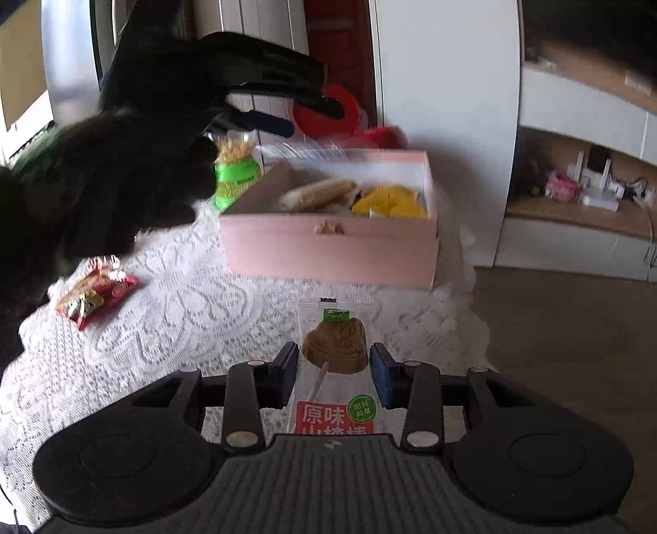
Can you tell me whether the surface at x=374, y=141 or the surface at x=145, y=370 is closer to the camera?
The surface at x=145, y=370.
What's the z-distance of the surface at x=280, y=305 from the camera? Use mm.
260mm.
How much farther from the viewer is the surface at x=563, y=369 than the surface at x=153, y=412? Use mm.
658mm.
What's the distance from my viewpoint to the surface at x=594, y=321? Use mm.
814mm.
please estimate depth for the surface at x=544, y=135
Use mm.
939mm.
The surface at x=544, y=135 is how far from the surface at x=153, y=412? Use mm.
1410mm.
